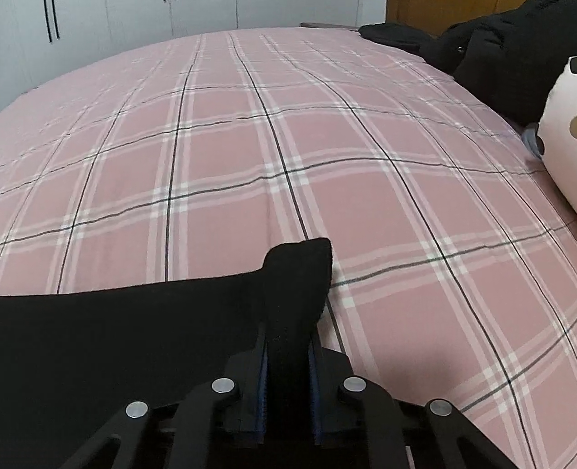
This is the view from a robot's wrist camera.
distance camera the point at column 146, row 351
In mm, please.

105 mm, roughly.

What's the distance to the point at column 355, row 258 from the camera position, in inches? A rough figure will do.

6 in, roughly.

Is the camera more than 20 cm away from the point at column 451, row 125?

Yes

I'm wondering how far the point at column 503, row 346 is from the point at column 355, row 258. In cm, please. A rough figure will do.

My estimate is 10 cm.

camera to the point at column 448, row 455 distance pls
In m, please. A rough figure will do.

Roughly 0.04 m from the viewpoint.

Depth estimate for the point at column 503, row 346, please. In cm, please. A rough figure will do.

The camera is 11 cm from the point at column 503, row 346.

